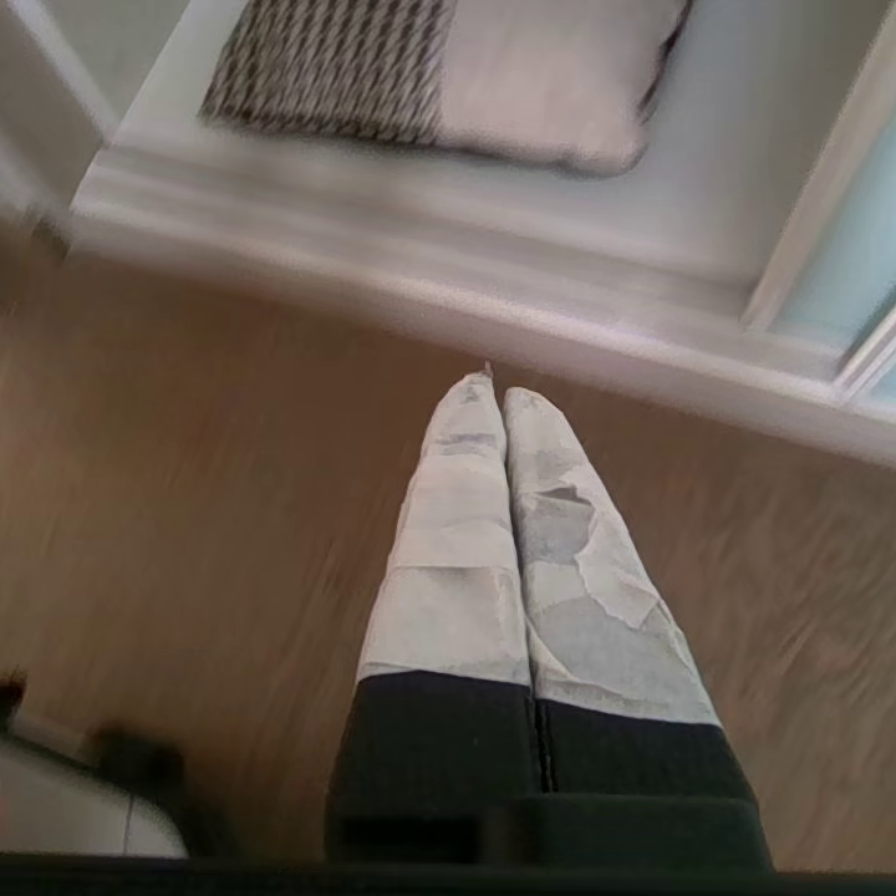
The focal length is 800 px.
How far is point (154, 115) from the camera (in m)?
0.854
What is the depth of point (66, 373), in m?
0.850
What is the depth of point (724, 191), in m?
0.740
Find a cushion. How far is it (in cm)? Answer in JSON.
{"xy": [515, 79], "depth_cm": 66.7}
